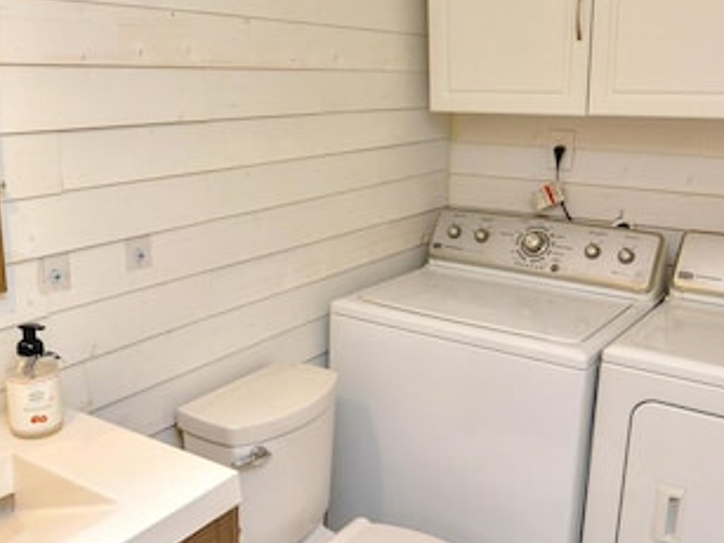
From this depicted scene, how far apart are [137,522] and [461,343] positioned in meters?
1.08

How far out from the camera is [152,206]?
1657 millimetres

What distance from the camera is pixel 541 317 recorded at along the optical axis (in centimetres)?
211

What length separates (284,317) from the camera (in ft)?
6.89

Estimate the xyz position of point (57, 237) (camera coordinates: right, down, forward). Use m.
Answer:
(-0.57, -0.06, 1.46)

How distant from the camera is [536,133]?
2.61m

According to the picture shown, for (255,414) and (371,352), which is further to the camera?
(371,352)

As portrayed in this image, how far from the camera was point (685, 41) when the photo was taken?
2067mm

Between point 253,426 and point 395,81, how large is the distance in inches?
47.3

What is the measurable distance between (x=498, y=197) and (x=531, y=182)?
12 cm

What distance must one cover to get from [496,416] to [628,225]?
84cm

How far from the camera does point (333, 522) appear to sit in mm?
2364

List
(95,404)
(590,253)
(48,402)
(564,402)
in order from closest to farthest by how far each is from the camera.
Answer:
(48,402)
(95,404)
(564,402)
(590,253)

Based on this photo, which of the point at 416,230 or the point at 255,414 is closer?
the point at 255,414

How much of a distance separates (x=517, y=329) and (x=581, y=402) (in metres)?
0.24

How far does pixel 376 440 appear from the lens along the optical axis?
7.24 ft

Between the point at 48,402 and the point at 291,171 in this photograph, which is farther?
the point at 291,171

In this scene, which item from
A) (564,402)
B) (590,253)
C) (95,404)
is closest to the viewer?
(95,404)

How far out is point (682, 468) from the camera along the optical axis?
182cm

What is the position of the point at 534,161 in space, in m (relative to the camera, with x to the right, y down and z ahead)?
(0.55, -0.35, 2.63)

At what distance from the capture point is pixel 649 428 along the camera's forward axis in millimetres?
1842

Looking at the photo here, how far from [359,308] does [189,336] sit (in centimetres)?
54

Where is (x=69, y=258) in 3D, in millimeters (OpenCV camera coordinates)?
(-557, -24, 1491)
